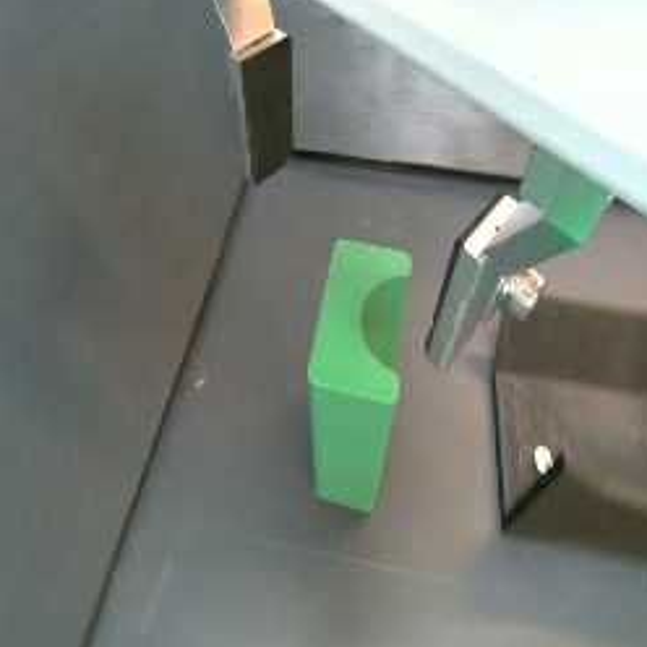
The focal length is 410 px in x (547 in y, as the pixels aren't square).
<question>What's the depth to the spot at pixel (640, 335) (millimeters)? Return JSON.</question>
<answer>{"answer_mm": 251}</answer>
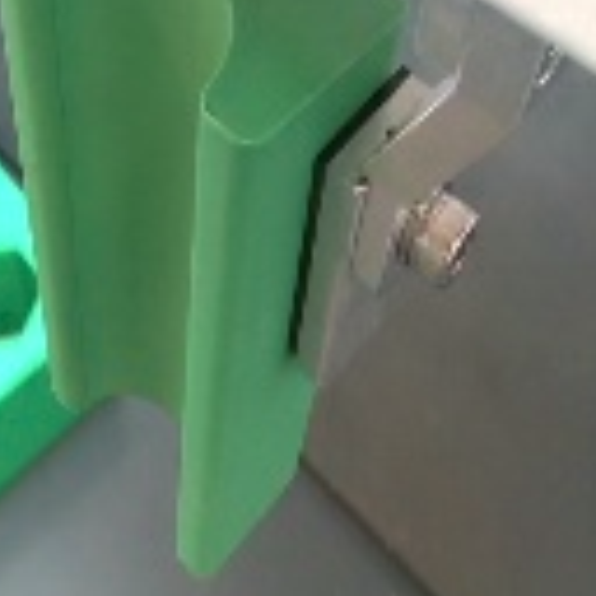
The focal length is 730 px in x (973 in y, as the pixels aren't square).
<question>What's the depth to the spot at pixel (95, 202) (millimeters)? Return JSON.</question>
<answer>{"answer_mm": 148}</answer>
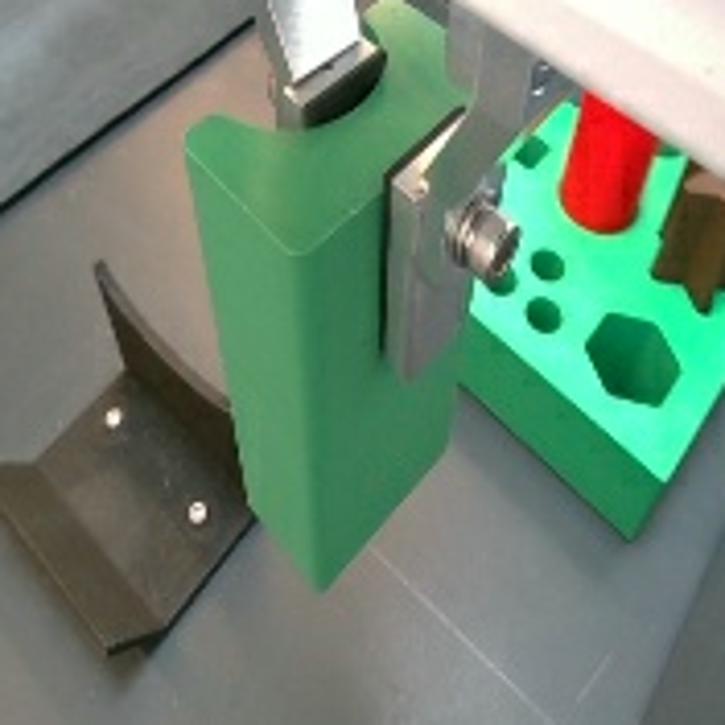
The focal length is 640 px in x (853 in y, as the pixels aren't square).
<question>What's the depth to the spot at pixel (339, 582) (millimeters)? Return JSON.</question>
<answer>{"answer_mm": 347}</answer>
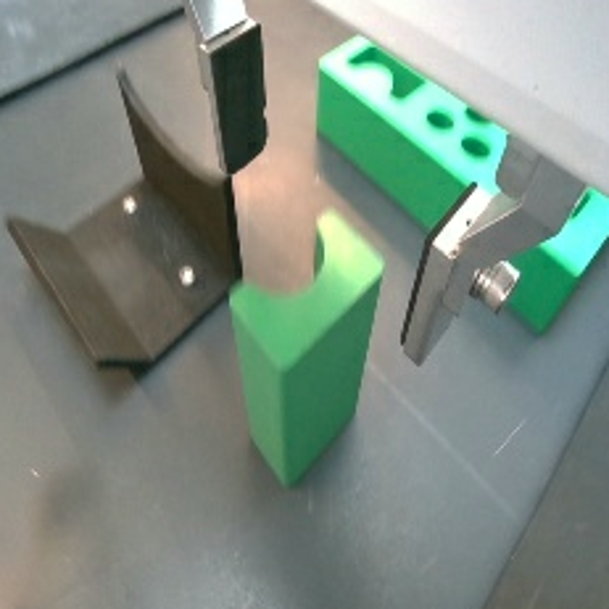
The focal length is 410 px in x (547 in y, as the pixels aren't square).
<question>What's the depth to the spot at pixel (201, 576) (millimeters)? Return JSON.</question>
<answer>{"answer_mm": 209}</answer>
